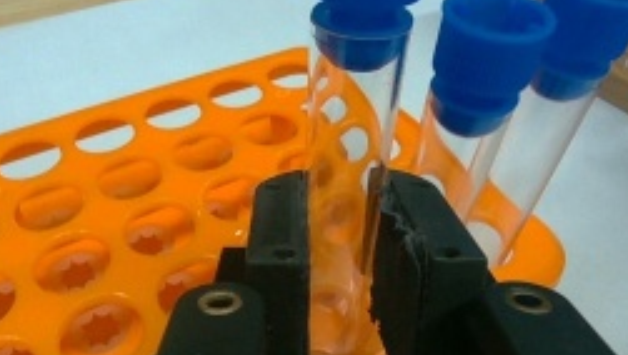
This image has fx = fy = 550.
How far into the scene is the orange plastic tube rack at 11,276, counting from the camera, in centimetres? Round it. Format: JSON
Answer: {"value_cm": 12}
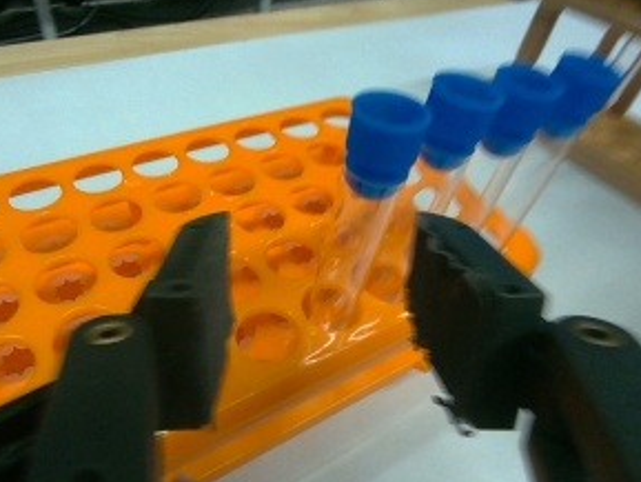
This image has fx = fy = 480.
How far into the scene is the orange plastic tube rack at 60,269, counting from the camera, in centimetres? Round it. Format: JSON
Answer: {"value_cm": 14}
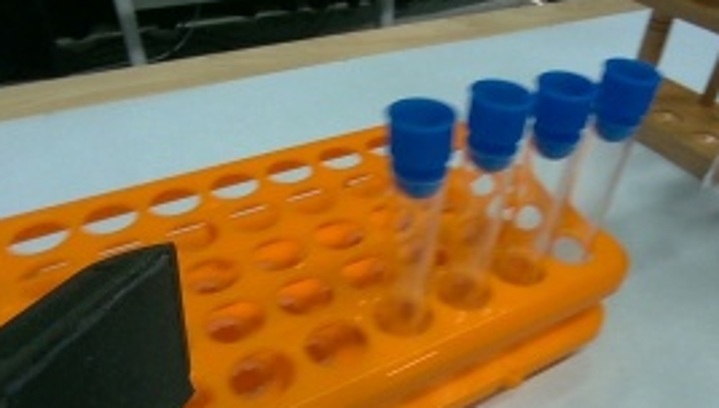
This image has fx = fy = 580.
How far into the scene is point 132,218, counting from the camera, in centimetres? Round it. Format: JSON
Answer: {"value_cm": 22}
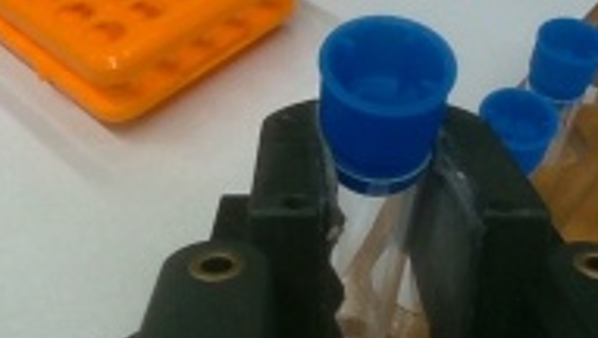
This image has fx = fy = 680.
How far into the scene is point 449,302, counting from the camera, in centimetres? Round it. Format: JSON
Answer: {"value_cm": 8}
